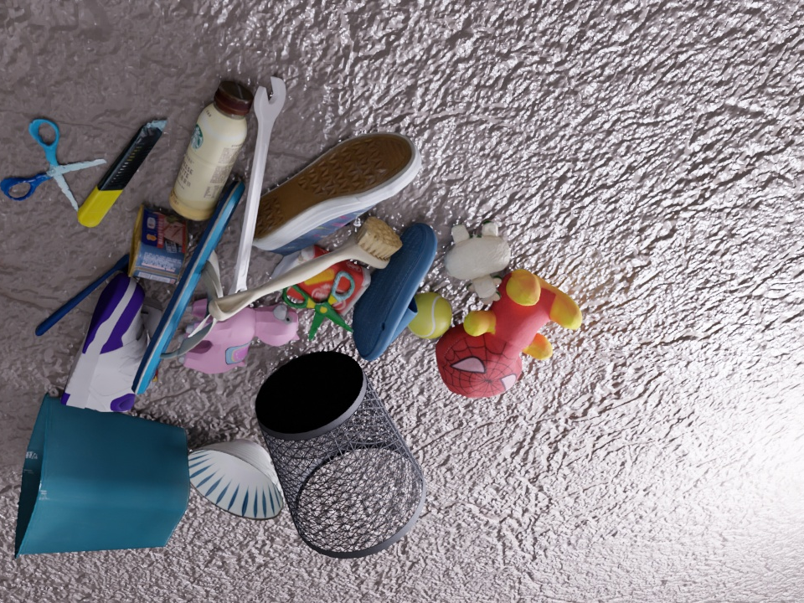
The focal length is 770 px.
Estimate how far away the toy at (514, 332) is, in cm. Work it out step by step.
Edges: (450, 391), (557, 288)
Physical size across the line of sight ≈ 21.0 cm
Size in the image = √((557 − 450)² + (391 − 288)²) = 149 px
Depth = focal length × physical size ÷ size in the image = 770 × 21.0 ÷ 149 = 108.5 cm
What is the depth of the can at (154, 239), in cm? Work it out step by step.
Edges: (165, 213), (151, 280)
Physical size across the line of sight ≈ 8.3 cm
Size in the image = √((165 − 151)² + (280 − 213)²) = 68 px
Depth = focal length × physical size ÷ size in the image = 770 × 8.3 ÷ 68 = 94.0 cm
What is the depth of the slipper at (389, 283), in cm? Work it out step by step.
Edges: (431, 227), (359, 355)
Physical size across the line of sight ≈ 19.4 cm
Size in the image = √((431 − 359)² + (355 − 227)²) = 147 px
Depth = focal length × physical size ÷ size in the image = 770 × 19.4 ÷ 147 = 101.6 cm
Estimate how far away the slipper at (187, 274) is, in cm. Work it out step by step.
Edges: (238, 179), (134, 392)
Physical size across the line of sight ≈ 29.0 cm
Size in the image = √((238 − 134)² + (392 − 179)²) = 237 px
Depth = focal length × physical size ÷ size in the image = 770 × 29.0 ÷ 237 = 94.2 cm
